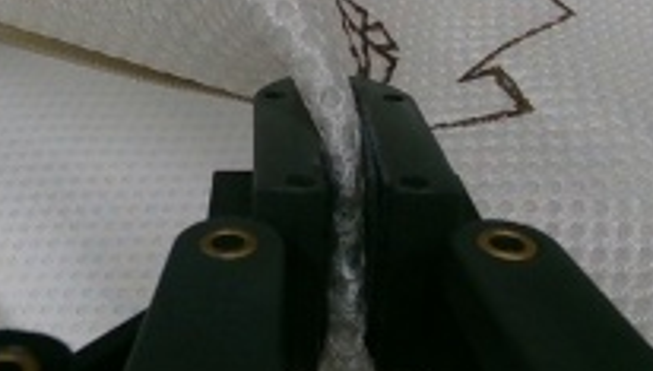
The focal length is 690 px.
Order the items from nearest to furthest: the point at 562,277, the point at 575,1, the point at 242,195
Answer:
the point at 562,277 → the point at 242,195 → the point at 575,1

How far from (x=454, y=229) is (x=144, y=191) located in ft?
0.283

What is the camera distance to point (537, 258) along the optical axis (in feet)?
0.234

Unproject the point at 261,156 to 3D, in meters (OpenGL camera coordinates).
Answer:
(-0.008, 0.004, -0.084)

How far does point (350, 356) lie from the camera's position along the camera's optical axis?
0.086 metres

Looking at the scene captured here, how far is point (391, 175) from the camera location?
0.259 feet

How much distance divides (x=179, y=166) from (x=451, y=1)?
0.087 metres

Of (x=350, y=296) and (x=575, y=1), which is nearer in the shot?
(x=350, y=296)

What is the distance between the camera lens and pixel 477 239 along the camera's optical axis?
7.4cm

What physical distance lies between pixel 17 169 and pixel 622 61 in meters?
0.146

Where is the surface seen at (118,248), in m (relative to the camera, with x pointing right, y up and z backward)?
(-0.042, -0.013, -0.139)

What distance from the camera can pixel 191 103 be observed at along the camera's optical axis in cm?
15.3

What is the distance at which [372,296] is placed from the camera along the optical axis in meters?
0.083

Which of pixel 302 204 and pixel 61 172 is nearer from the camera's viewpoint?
pixel 302 204

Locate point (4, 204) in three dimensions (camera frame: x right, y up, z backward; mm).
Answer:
(-69, -4, -144)

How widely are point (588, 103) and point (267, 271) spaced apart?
120 millimetres

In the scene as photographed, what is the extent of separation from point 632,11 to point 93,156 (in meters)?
0.141

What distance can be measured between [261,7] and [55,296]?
7.4 cm

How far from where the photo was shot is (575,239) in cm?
12.3

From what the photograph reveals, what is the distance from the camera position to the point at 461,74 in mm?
171

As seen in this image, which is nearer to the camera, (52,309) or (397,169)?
(397,169)

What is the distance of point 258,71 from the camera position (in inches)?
4.80

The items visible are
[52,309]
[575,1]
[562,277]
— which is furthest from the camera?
[575,1]
